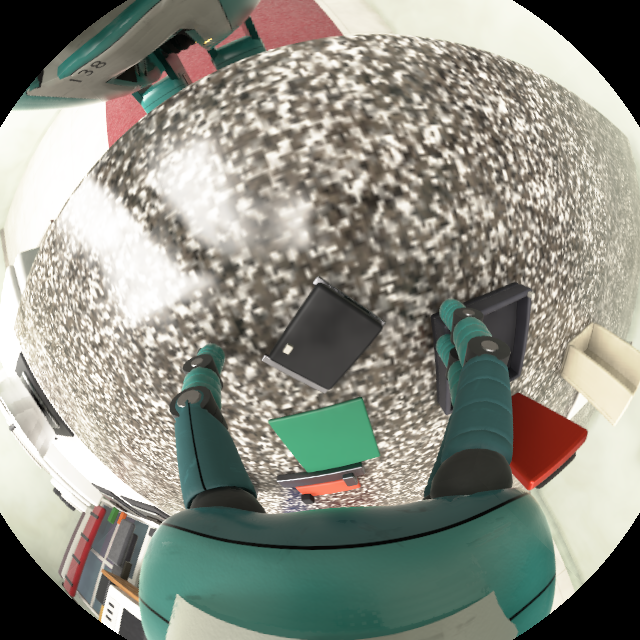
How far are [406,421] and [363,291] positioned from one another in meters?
0.133

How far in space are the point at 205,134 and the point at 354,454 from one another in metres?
0.288

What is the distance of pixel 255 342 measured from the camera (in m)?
0.147

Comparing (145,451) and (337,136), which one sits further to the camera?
(145,451)

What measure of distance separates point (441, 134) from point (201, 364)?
0.200 meters

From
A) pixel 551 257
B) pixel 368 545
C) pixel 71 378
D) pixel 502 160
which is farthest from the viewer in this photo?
pixel 71 378

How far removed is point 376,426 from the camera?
0.184 metres

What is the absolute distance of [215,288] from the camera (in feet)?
0.433

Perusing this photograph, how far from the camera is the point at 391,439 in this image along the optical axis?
0.636 ft

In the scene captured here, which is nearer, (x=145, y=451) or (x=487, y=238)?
(x=487, y=238)

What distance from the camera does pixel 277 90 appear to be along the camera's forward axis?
0.275ft

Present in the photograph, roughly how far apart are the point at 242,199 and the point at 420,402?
0.205 metres

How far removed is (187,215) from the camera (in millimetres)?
113

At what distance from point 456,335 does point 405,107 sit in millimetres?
140

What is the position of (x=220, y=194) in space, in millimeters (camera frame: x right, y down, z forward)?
(-59, -74, 110)

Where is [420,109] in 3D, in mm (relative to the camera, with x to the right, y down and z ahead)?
(64, -135, 88)

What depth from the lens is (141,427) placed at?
0.622 feet

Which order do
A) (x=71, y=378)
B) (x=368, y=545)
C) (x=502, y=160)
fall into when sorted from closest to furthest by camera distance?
1. (x=368, y=545)
2. (x=502, y=160)
3. (x=71, y=378)

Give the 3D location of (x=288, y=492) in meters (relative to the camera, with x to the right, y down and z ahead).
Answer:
(-0.042, 0.230, 0.236)

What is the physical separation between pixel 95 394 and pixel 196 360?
9.48 inches

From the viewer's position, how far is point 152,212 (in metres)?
0.109

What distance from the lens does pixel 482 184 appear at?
0.351ft
